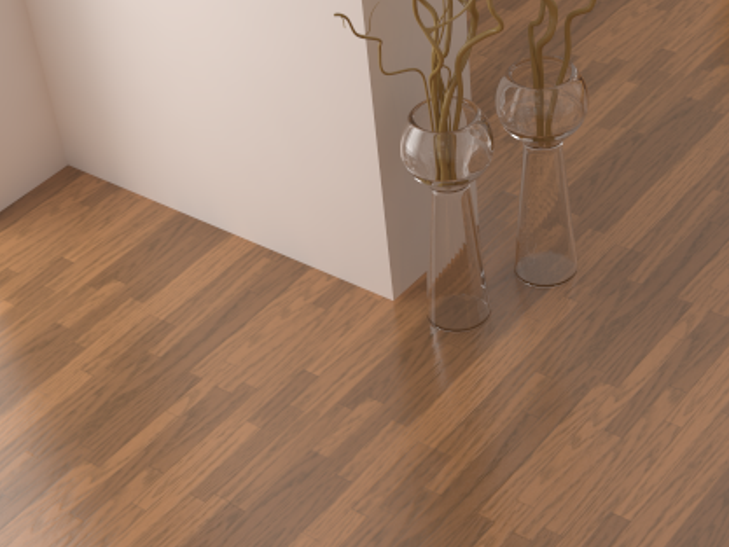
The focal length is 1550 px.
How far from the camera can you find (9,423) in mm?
3445

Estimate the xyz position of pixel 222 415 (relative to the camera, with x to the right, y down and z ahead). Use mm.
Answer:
(-312, 312, 3401)

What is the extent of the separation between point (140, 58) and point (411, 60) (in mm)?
747

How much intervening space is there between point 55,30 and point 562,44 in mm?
1465

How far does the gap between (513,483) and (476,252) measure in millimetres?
562

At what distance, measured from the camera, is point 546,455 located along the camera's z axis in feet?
10.5

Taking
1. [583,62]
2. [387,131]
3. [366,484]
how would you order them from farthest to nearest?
[583,62]
[387,131]
[366,484]

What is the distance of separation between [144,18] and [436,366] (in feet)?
3.52

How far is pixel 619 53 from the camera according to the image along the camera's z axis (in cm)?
443

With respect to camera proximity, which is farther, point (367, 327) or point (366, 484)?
point (367, 327)

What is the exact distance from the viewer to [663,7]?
4606mm

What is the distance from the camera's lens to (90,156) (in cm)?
415

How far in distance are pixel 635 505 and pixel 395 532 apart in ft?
1.58

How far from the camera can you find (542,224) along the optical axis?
11.6ft

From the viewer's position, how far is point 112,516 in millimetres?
3190

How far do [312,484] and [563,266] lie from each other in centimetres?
84

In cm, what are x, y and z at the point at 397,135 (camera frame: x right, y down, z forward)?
(7, -30, 344)

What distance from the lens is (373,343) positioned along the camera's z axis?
3.54 m

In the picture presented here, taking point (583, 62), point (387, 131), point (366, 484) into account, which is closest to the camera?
point (366, 484)

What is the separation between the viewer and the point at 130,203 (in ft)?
13.4

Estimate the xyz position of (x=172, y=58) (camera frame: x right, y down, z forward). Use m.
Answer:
(-0.45, -0.51, 3.68)

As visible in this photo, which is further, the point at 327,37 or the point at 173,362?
the point at 173,362

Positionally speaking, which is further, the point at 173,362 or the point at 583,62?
the point at 583,62
